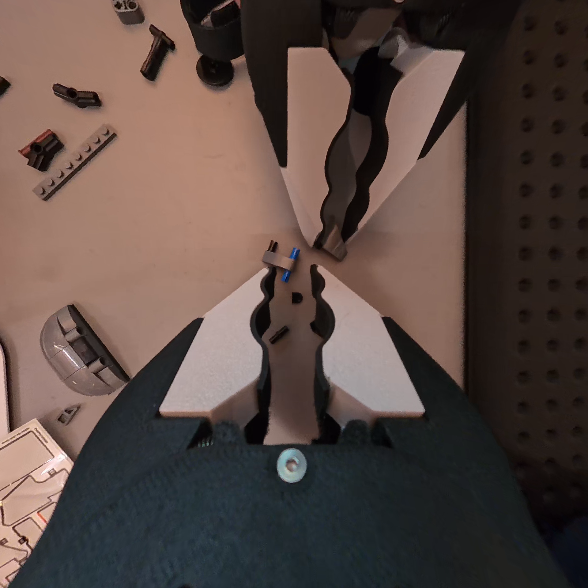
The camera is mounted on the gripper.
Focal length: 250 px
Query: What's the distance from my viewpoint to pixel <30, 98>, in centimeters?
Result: 16.0 cm
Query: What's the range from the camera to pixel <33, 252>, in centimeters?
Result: 16.4 cm
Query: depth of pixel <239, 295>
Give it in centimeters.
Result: 10.6 cm
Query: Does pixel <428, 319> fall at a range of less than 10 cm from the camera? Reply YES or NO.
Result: NO
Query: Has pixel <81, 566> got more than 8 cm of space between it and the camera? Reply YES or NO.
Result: NO
